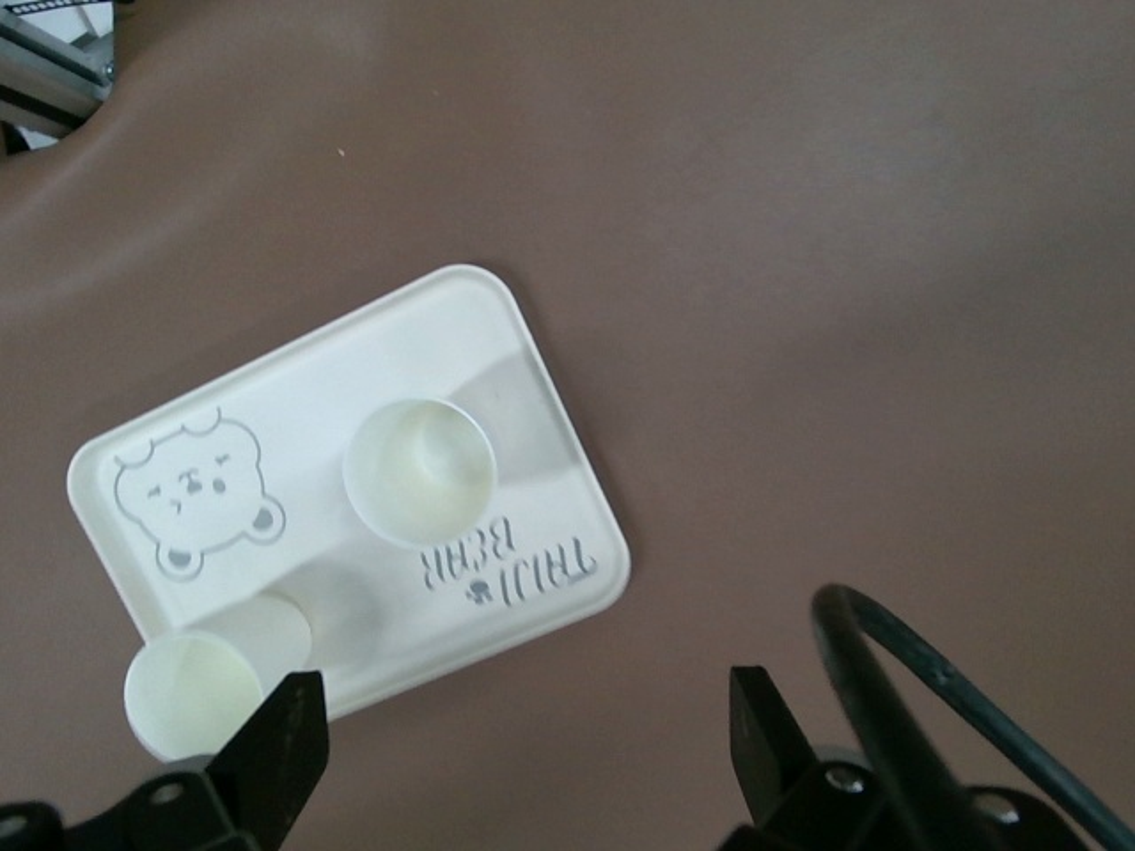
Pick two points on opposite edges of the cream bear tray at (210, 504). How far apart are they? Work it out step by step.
Actual size ≈ 22.6 cm
Edges: (269, 354), (427, 679)
Apparent size = √((427 − 269)² + (679 − 354)²) = 361 px
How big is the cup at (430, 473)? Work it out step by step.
Actual size ≈ 9.6 cm
Edges: (343, 473), (495, 473)
Apparent size = 495 − 343 = 152 px
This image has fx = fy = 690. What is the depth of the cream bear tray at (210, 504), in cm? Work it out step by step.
Distance = focal length × actual size / apparent size = 690 × 22.6 / 361 = 43.2 cm
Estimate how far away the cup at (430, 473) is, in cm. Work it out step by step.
Distance = focal length × actual size / apparent size = 690 × 9.6 / 152 = 43.6 cm
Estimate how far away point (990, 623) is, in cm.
40.7
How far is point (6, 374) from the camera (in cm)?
43.1
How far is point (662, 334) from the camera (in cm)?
40.1
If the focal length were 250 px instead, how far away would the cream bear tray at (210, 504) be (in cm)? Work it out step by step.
Distance = focal length × actual size / apparent size = 250 × 22.6 / 361 = 15.7 cm
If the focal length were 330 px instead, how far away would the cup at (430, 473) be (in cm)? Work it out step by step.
Distance = focal length × actual size / apparent size = 330 × 9.6 / 152 = 20.8 cm
